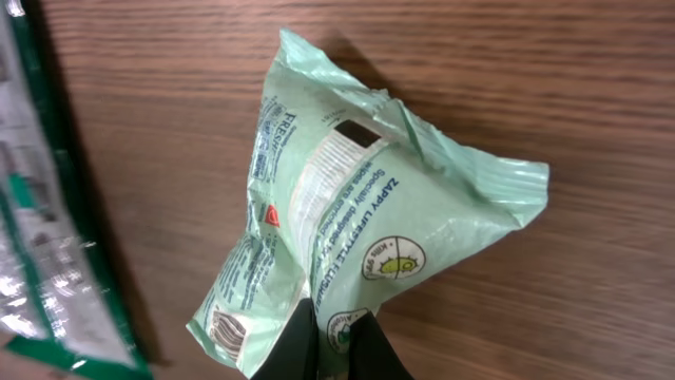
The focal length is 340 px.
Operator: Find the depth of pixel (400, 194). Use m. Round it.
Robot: 0.07
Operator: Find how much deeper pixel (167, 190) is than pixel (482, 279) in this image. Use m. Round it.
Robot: 0.04
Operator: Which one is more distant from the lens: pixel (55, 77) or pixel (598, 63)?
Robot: pixel (55, 77)
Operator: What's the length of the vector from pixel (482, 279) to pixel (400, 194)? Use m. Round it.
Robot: 0.07
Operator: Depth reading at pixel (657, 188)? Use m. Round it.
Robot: 0.09
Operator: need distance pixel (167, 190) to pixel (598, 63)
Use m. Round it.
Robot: 0.17
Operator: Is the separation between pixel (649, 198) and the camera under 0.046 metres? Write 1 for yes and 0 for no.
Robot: 0
